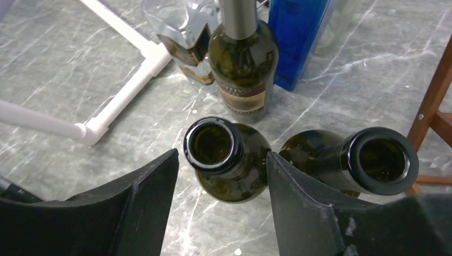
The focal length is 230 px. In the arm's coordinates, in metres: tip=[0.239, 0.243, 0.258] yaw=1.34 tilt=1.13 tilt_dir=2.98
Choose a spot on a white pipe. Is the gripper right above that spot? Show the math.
White pipe: pixel (17, 116)
Where the gripper would land: (221, 155)
Error right in the image ≈ -0.269 m
Error up in the image ≈ 0.063 m
Image right, in the arm's axes = (cos(yaw), sin(yaw)) = (cos(1.34), sin(1.34)) = (0.229, 0.973)
Image up, in the arm's axes = (-sin(yaw), cos(yaw)) = (-0.973, 0.229)
Move = error right · image right + error up · image up = -0.269 · (0.229, 0.973) + 0.063 · (-0.973, 0.229) = (-0.123, -0.247) m
Goal = tip + move = (0.239, 0.243) + (-0.123, -0.247) = (0.116, -0.004) m
Length of the move = √((-0.123)² + (-0.247)²) = 0.276 m
Lined up (within 0.02 m)? 0.276 ≥ 0.02, so no
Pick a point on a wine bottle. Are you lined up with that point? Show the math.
Wine bottle: pixel (243, 53)
Where the gripper would land: (221, 155)
Error right in the image ≈ 0.013 m
Error up in the image ≈ 0.098 m
Image right, in the arm's axes = (cos(yaw), sin(yaw)) = (cos(1.34), sin(1.34)) = (0.229, 0.973)
Image up, in the arm's axes = (-sin(yaw), cos(yaw)) = (-0.973, 0.229)
Move = error right · image right + error up · image up = 0.013 · (0.229, 0.973) + 0.098 · (-0.973, 0.229) = (-0.092, 0.035) m
Goal = tip + move = (0.239, 0.243) + (-0.092, 0.035) = (0.147, 0.278) m
Length of the move = √((-0.092)² + 0.035²) = 0.098 m
Lined up (within 0.02 m)? 0.098 ≥ 0.02, so no
